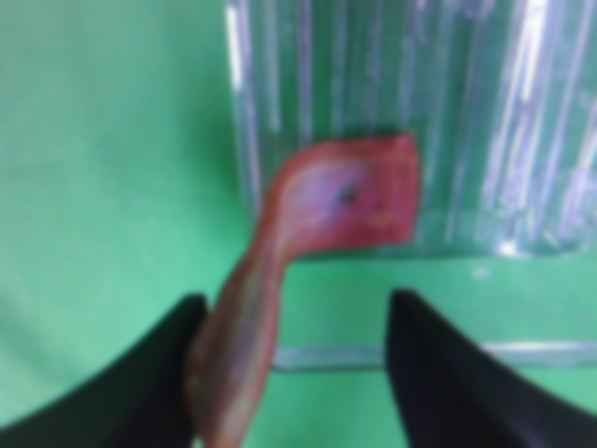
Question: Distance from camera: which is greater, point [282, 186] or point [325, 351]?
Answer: point [325, 351]

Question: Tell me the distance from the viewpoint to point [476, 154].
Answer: ~0.163 m

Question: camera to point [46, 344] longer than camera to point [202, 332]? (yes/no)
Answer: yes

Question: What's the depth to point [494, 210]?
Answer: ~0.173 m

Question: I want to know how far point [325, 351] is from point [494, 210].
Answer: ~0.093 m

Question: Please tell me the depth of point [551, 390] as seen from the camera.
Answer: ~0.216 m

